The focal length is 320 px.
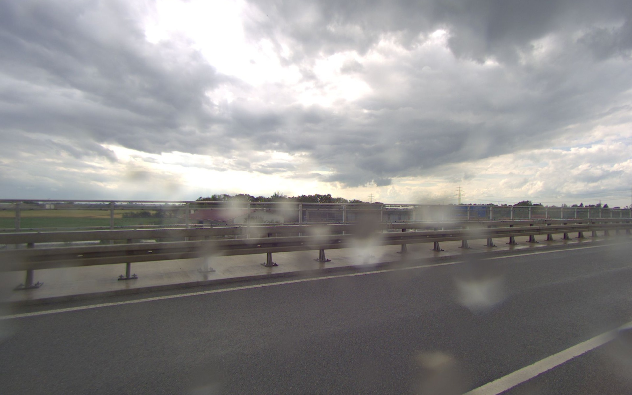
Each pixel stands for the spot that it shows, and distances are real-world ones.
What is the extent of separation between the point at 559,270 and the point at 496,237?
5805 millimetres

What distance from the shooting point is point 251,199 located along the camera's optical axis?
10.1 meters

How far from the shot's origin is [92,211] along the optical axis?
318 inches

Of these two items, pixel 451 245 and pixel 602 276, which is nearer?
pixel 602 276

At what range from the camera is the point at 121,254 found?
538 cm

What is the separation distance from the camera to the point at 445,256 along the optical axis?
8645mm

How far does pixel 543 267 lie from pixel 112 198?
34.7ft

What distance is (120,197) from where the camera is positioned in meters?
8.32

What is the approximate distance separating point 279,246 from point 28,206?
6.01m

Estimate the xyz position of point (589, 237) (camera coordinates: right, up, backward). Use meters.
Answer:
(11.05, -1.48, -13.20)

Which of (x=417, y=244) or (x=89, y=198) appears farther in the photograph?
(x=417, y=244)

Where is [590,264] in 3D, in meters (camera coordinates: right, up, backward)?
(6.63, -1.52, -7.91)

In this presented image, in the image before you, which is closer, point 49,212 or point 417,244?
point 49,212

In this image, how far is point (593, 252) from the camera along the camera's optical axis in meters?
9.73

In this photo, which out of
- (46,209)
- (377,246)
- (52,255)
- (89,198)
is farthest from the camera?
(377,246)

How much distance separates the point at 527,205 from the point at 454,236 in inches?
459

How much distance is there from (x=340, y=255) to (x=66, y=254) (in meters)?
5.35

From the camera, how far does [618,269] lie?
7373mm

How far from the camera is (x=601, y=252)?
10.0 m

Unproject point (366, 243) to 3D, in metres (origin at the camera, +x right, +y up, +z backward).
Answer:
(1.20, -1.04, -8.04)

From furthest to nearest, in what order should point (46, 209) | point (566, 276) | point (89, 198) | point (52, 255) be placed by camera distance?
1. point (89, 198)
2. point (46, 209)
3. point (566, 276)
4. point (52, 255)

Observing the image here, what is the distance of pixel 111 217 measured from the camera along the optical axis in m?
8.27

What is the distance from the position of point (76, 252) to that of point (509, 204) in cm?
1870
